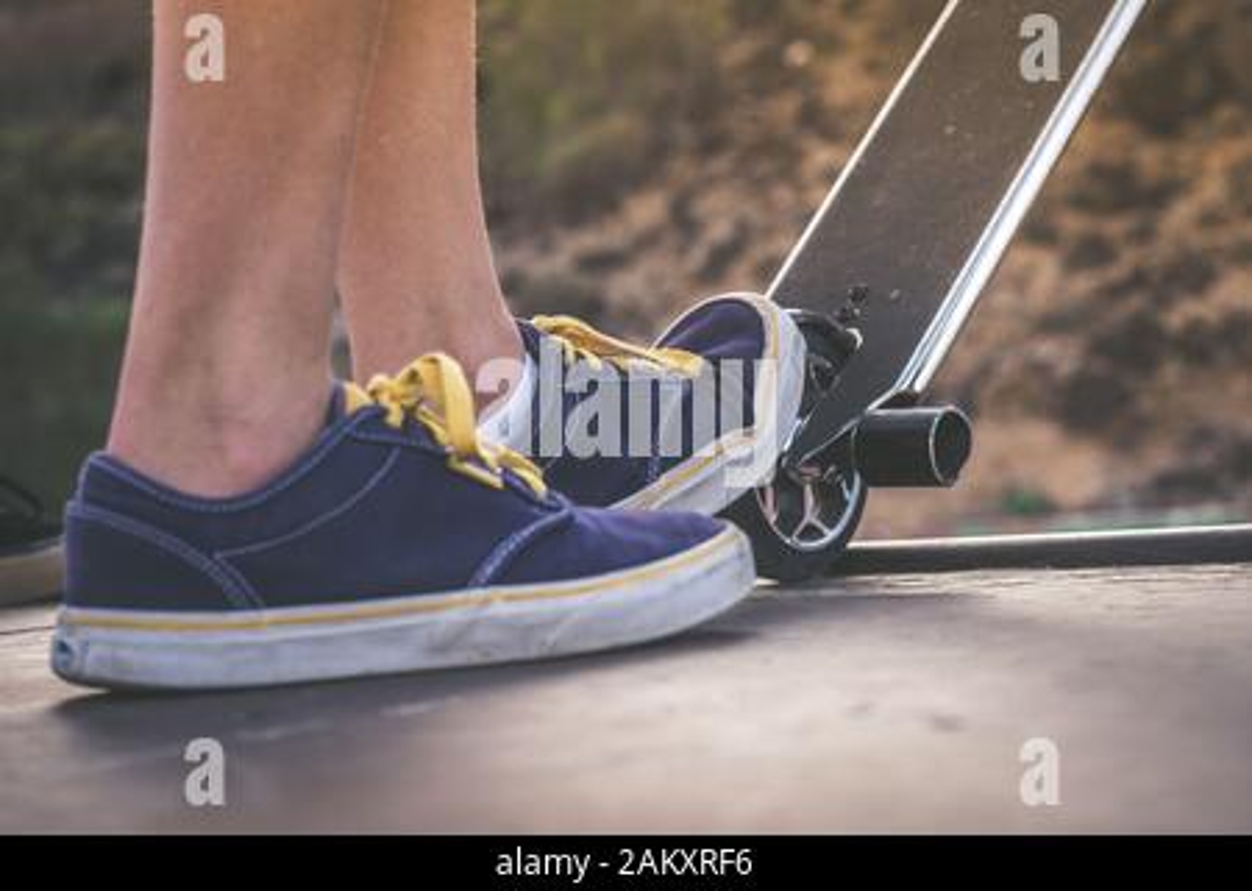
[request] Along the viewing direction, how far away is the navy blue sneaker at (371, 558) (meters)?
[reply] roughly 1.12 m
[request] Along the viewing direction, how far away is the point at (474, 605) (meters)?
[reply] roughly 1.13 m
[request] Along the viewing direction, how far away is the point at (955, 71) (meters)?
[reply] roughly 1.60 m
